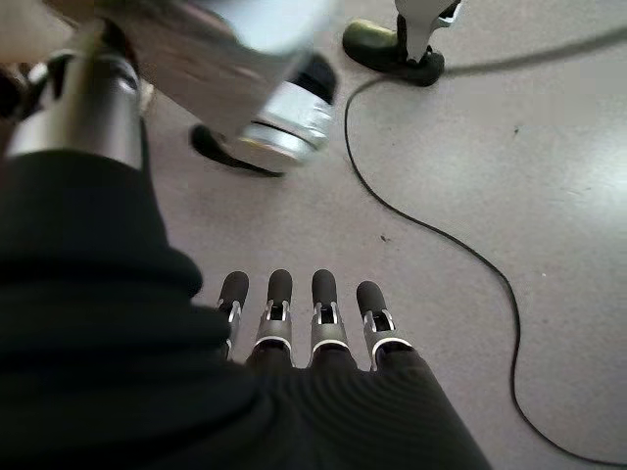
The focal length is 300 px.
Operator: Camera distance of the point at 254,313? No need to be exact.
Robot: 69 centimetres.
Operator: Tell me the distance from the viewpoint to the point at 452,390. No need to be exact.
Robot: 67 centimetres.
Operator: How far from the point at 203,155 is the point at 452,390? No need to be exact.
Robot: 73 centimetres.
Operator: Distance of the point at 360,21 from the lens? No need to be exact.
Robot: 60 centimetres.
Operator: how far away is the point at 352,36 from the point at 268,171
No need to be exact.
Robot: 30 centimetres.
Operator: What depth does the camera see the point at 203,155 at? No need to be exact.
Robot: 65 centimetres.
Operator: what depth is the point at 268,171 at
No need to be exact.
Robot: 66 centimetres.
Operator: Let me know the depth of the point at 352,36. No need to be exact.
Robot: 60 centimetres.
